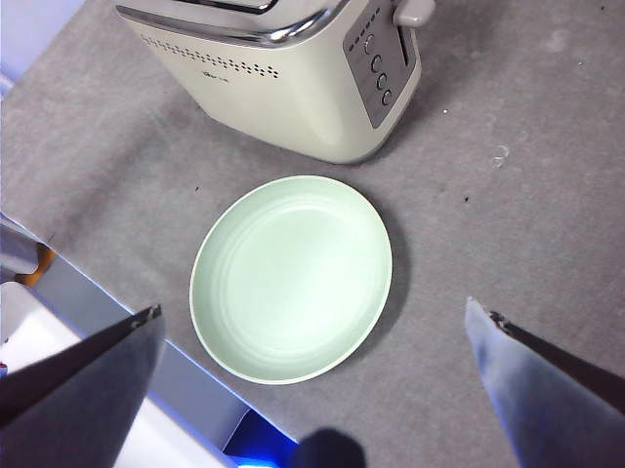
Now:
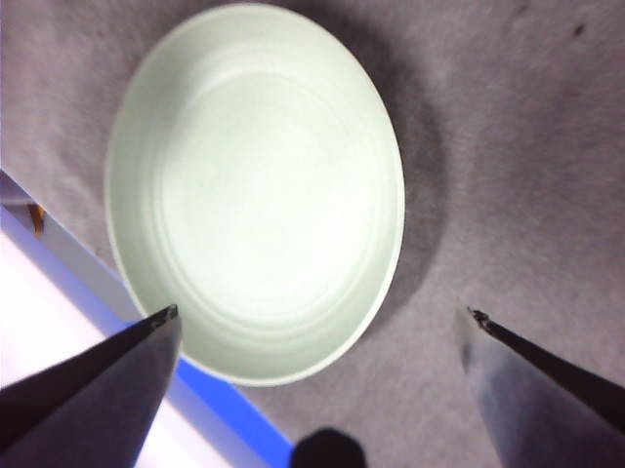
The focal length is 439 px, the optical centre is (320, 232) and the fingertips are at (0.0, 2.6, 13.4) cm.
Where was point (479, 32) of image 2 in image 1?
[423, 198]
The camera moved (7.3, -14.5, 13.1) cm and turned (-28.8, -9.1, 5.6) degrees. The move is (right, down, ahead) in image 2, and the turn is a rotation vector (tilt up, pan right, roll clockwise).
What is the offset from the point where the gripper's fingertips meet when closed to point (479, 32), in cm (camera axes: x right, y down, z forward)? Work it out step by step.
Match in image 1: (423, 198)
Lens distortion: small
Without the rotation = (423, 198) rotated by (28.8, 9.1, -5.6) degrees = (514, -84)
Disparity in y = -84 - 32 = -116 px
Pixels from centre = -84 - 232 = -316 px
Depth = (focal length * move down - pixels from centre * move ahead) / disparity = (439 * (-14.5) - (-316) * 13.1) / (-116) = (-6365.5 - (-4139.6)) / (-116) = -2225.9 / (-116) = 19.2 cm
Right of the camera = (x - centre x) * depth / focal length = (479 - 320) * 19.2 / 439 = 7.0 cm
Down from the camera = (y - centre y) * depth / focal length = (32 - 232) * 19.2 / 439 = -8.7 cm
From the fingertips = (right, down, depth) - fingertips = (7.0, -8.7, 19.2) - (0.0, 2.6, 13.4) = (7.0, -11.3, 5.8) cm
Between the fingers? no
